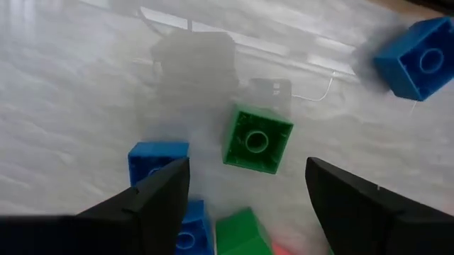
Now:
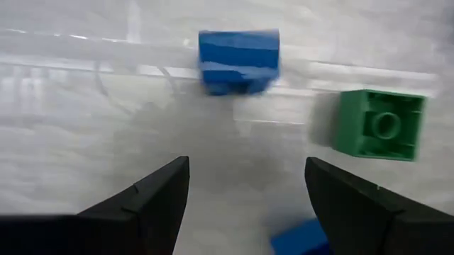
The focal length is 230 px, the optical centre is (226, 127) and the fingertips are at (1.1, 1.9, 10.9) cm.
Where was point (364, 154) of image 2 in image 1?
[234, 162]
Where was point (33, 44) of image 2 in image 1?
out of view
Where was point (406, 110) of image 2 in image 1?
[276, 132]
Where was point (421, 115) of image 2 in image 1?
[286, 139]
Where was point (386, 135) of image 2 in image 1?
[255, 150]
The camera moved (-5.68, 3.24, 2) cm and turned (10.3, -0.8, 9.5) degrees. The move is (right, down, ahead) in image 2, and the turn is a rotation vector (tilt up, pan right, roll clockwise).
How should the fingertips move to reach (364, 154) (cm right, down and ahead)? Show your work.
Match in image 1: (234, 162)
Lens distortion: small
Corrected for the turn = (234, 162) rotated by (-10.3, 0.8, -9.5) degrees = (247, 204)
Disparity in x = 247 - 364 = -117 px
Pixels from centre = 247 - 226 = 21 px
Depth = (focal length · move right - pixels from centre · move ahead) / disparity = (230 · (-5.68) - 21 · 2) / (-117) = (-1306.4 - 42) / (-117) = -1348.4 / (-117) = 11.5 cm
Right of the camera = (x - centre x) · depth / focal length = (364 - 226) · 11.5 / 230 = 6.9 cm
Down from the camera = (y - centre y) · depth / focal length = (154 - 127) · 11.5 / 230 = 1.4 cm
From the fingertips = (right, down, depth) - fingertips = (6.9, 1.4, 11.5) - (1.1, 1.9, 10.9) = (5.8, -0.5, 0.6) cm
Would the fingertips close on that exact spot? no
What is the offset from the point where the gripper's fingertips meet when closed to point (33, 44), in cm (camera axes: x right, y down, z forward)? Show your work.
Match in image 1: out of view, so can't triangulate
Depth ≈ 11.8 cm
Right of the camera = (x - centre x) · depth / focal length = (33 - 226) · 11.8 / 230 = -9.9 cm
Down from the camera = (y - centre y) · depth / focal length = (44 - 127) · 11.8 / 230 = -4.3 cm
From the fingertips = (right, down, depth) - fingertips = (-9.9, -4.3, 11.8) - (1.1, 1.9, 10.9) = (-11.0, -6.2, 0.9) cm
Would the fingertips close on that exact spot? no
